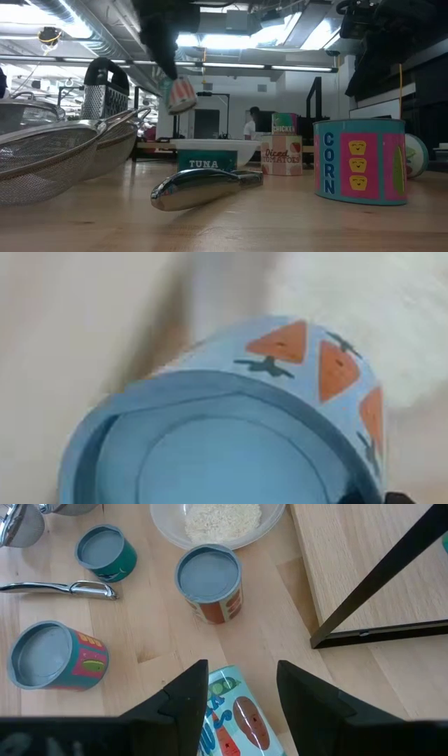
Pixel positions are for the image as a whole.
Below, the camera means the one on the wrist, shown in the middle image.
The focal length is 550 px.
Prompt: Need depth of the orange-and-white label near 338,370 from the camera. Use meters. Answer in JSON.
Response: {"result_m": 0.121}

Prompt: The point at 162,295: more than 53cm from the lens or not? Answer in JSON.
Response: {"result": false}

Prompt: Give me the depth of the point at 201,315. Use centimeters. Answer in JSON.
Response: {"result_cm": 23.8}

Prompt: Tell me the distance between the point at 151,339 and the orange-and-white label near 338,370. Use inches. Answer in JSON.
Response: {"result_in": 5.1}

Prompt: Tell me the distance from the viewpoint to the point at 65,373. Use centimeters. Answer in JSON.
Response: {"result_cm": 23.9}

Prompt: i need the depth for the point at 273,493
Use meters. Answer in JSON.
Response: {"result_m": 0.113}

